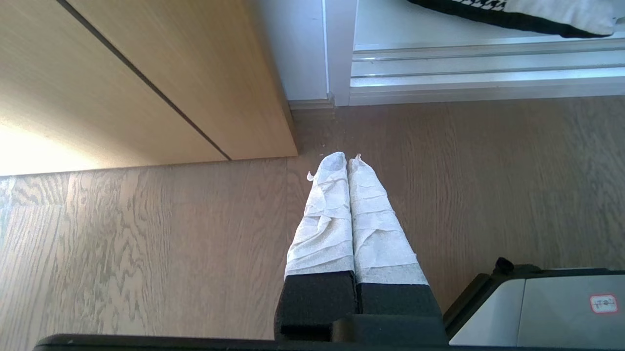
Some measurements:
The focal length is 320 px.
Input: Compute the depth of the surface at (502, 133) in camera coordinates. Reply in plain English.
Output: Along the camera's viewing axis, the surface at (502, 133) is 0.756 m out.
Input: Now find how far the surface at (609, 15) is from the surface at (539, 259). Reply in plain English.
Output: From the surface at (539, 259) to the surface at (609, 15) it is 0.491 m.
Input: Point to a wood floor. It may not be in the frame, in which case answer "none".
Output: (146, 243)
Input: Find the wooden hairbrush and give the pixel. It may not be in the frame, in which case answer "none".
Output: none
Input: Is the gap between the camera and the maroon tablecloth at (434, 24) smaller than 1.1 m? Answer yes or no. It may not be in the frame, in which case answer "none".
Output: none
